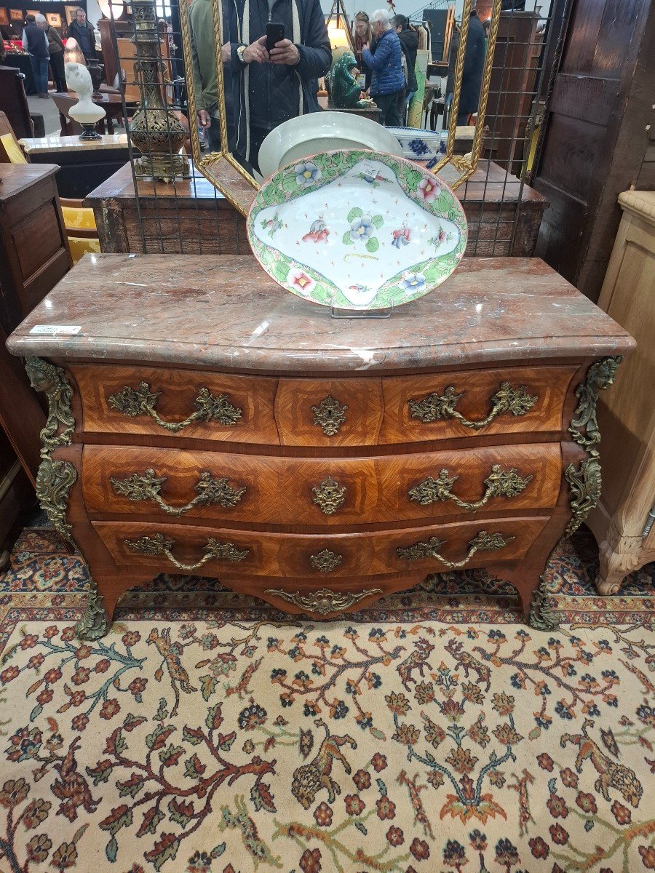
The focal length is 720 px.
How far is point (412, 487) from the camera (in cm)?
142.8
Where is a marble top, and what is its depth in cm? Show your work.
Position in the image: (304, 328)
Opposite edges: (29, 315), (632, 341)
Apparent size = sqrt((632 - 29)**2 + (341 - 315)**2) = 604 px
Physical size ~ 113.1 cm
Distance from the camera = focal length * physical size / apparent size = 720 * 113.1 / 604 = 134.8 cm
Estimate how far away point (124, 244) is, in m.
1.62
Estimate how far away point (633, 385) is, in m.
1.67
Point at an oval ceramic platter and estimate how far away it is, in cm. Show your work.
Position in the image: (357, 230)
Opposite edges: (247, 222), (466, 236)
Apparent size = sqrt((466 - 247)**2 + (236 - 222)**2) = 219 px
Physical size ~ 43.0 cm
Distance from the camera = focal length * physical size / apparent size = 720 * 43.0 / 219 = 141.4 cm
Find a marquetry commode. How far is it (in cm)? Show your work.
Position in the image: (314, 429)
Opposite edges: (47, 425), (597, 433)
Apparent size = sqrt((597 - 47)**2 + (433 - 425)**2) = 550 px
Physical size ~ 107.5 cm
Distance from the camera = focal length * physical size / apparent size = 720 * 107.5 / 550 = 140.7 cm
